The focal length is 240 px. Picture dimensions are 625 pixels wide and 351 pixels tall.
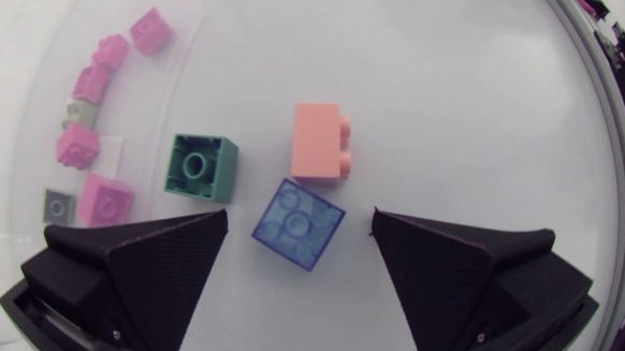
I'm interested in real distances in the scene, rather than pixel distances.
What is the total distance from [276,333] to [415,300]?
8.0 centimetres

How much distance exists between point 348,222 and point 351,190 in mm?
16

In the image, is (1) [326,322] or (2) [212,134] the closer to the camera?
(1) [326,322]

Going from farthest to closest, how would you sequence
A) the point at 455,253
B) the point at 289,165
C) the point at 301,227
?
1. the point at 289,165
2. the point at 301,227
3. the point at 455,253

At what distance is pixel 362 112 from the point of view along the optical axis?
12.8 cm

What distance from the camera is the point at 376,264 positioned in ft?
0.374

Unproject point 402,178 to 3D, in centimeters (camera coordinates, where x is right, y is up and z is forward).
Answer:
(4.6, -0.2, 12.0)

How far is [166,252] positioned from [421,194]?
0.378 feet

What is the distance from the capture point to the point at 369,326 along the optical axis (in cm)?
10.8

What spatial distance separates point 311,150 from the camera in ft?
0.311

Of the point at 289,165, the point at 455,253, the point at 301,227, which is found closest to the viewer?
the point at 455,253

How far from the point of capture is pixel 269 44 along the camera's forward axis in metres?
0.142

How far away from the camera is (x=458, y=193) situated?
0.116 meters

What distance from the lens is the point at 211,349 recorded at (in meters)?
0.112

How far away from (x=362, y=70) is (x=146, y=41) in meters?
0.166

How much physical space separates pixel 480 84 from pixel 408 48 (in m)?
0.055

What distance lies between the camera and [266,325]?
113 mm

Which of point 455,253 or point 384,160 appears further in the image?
point 384,160

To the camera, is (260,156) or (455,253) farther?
(260,156)

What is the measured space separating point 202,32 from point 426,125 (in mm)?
173

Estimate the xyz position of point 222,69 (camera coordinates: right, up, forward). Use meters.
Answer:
(-0.059, 0.069, 0.142)

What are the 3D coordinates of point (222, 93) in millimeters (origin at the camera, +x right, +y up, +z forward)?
(-56, 50, 138)

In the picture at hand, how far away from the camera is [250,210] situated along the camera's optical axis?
124 millimetres
